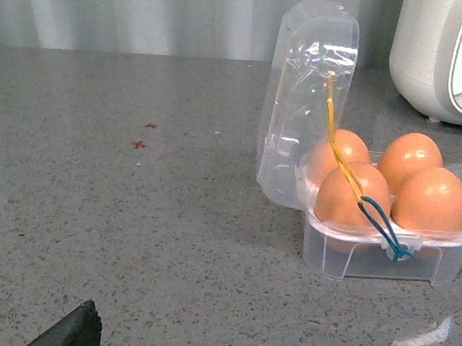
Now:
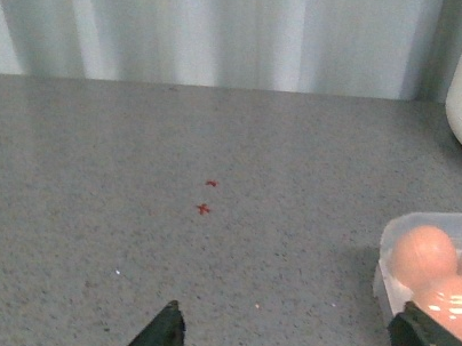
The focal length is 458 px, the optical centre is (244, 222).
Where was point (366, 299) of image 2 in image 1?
[289, 212]
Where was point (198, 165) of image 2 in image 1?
[140, 112]
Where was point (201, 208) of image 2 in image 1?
[137, 144]
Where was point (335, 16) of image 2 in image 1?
out of view
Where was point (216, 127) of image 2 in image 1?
[165, 85]
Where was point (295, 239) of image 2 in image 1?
[227, 167]
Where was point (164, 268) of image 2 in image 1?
[90, 189]
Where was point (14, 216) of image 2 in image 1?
out of view
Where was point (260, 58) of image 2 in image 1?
[212, 26]
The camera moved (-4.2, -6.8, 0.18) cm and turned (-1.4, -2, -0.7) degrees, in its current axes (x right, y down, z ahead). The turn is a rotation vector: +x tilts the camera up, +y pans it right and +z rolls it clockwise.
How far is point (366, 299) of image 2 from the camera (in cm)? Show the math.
In image 1: (289, 212)
Lens distortion: small
With the camera's turn undone = (289, 212) rotated by (1.4, 2, 0.7) degrees = (305, 201)
Disparity in y = 201 - 299 = -98 px
Pixels from centre = 201 - 222 = -21 px
Depth = (focal length * move down - pixels from centre * move ahead) / disparity = (458 * (-6.8) - (-21) * 0.18) / (-98) = (-3114.4 - (-3.78)) / (-98) = -3110.62 / (-98) = 31.7 cm
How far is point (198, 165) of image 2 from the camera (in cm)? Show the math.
In image 1: (140, 112)
Lens distortion: small
With the camera's turn undone = (140, 112) rotated by (1.4, 2, 0.7) degrees = (158, 100)
Disparity in y = 100 - 165 = -65 px
Pixels from centre = 100 - 222 = -122 px
Depth = (focal length * move down - pixels from centre * move ahead) / disparity = (458 * (-6.8) - (-122) * 0.18) / (-65) = (-3114.4 - (-21.96)) / (-65) = -3092.44 / (-65) = 47.6 cm
